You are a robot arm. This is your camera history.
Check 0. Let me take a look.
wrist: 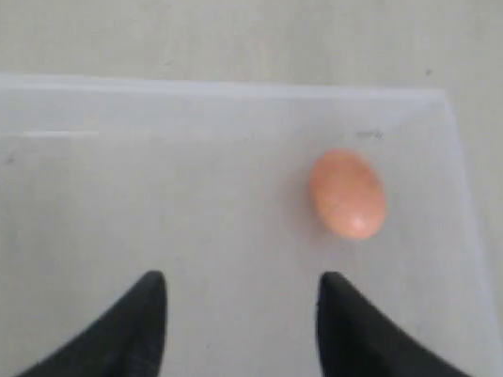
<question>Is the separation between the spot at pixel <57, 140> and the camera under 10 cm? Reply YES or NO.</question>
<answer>NO.</answer>
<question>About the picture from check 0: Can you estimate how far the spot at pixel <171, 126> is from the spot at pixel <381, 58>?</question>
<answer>~17.9 cm.</answer>
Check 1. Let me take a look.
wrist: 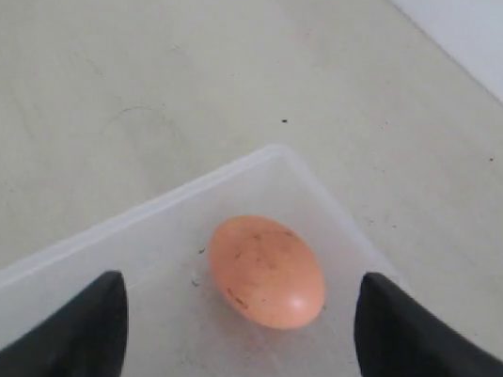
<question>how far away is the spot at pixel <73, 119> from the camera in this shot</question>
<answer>~26.3 cm.</answer>
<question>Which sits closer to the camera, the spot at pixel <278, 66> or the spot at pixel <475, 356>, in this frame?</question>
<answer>The spot at pixel <475, 356>.</answer>
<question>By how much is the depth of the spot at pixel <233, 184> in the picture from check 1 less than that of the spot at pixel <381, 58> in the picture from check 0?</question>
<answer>9.9 cm.</answer>
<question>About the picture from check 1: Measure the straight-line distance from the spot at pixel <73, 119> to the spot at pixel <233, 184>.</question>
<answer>~9.8 cm.</answer>
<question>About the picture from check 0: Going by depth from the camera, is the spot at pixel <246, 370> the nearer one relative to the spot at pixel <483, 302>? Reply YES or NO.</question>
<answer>YES.</answer>
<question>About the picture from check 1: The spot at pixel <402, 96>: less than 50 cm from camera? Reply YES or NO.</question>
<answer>YES.</answer>
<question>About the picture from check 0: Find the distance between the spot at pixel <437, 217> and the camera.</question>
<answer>~34.8 cm.</answer>
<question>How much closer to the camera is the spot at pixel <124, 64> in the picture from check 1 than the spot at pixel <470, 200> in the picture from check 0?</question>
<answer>7.2 cm.</answer>
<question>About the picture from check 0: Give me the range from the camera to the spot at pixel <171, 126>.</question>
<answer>~28.2 cm.</answer>
